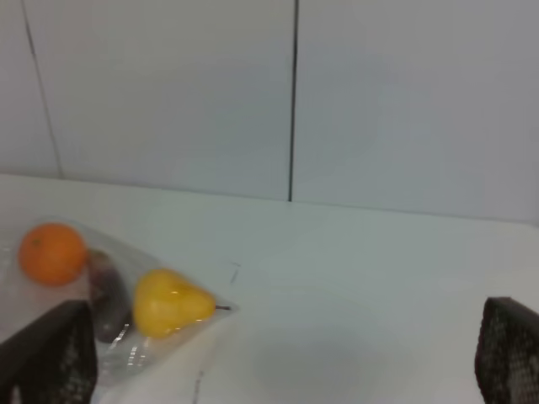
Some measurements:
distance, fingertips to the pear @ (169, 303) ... 0.441 m
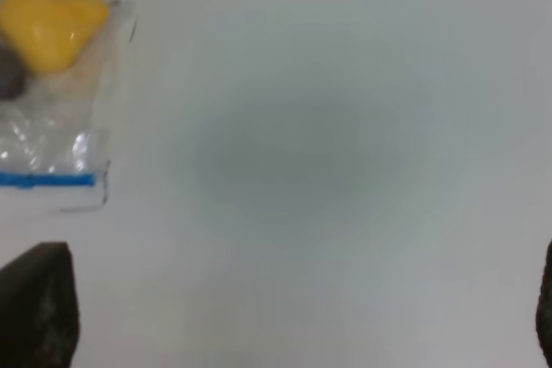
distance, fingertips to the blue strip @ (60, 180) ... 0.368 m
